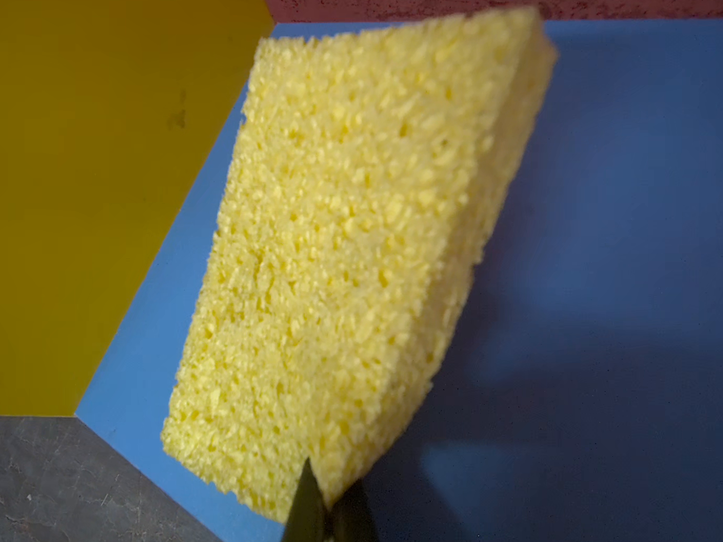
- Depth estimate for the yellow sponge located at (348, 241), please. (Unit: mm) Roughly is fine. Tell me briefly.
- Roughly 81 mm.
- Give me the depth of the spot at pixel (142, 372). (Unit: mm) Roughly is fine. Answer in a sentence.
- The camera is 134 mm from the spot at pixel (142, 372).
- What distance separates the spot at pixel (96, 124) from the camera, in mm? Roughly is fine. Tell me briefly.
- Somewhere near 115 mm.
